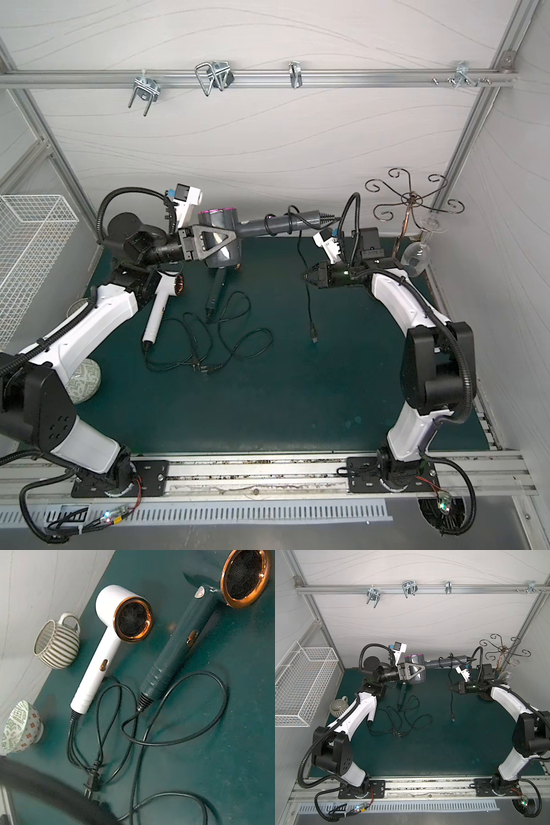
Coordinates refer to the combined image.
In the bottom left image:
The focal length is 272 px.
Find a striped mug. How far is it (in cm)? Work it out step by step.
Location: (56, 643)
Edge pixels: (42, 628), (79, 652)
Span in pixels = sqrt((79 - 42)^2 + (652 - 628)^2) = 44 px
Real span: about 10.9 cm
Distance = focal length * real span / span in pixels = 272 * 10.9 / 44 = 67.4 cm
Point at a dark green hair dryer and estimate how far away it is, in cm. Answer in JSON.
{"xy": [201, 607], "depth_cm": 38.0}
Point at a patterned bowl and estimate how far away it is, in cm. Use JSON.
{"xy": [23, 730], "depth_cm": 60.1}
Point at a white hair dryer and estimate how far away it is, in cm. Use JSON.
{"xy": [118, 637], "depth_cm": 51.6}
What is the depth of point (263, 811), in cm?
27.5
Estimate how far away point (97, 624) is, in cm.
66.7
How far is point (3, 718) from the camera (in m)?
0.771
